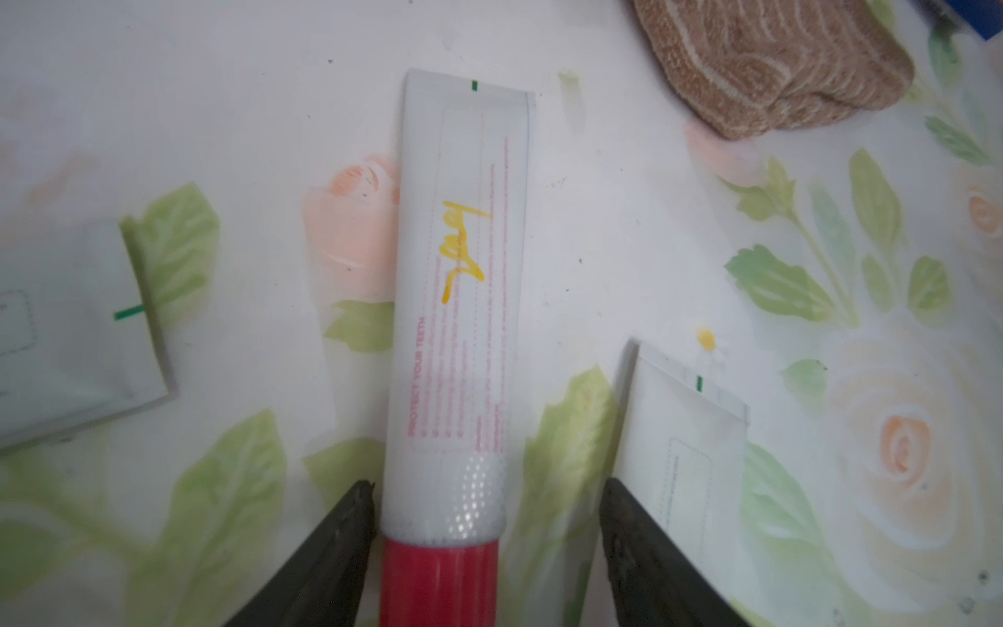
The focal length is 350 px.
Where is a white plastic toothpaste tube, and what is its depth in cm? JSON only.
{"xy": [468, 120], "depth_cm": 12.1}
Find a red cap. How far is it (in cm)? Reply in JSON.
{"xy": [440, 584], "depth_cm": 7.9}
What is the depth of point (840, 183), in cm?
17.0
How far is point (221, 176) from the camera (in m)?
0.108
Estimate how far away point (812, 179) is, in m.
0.166
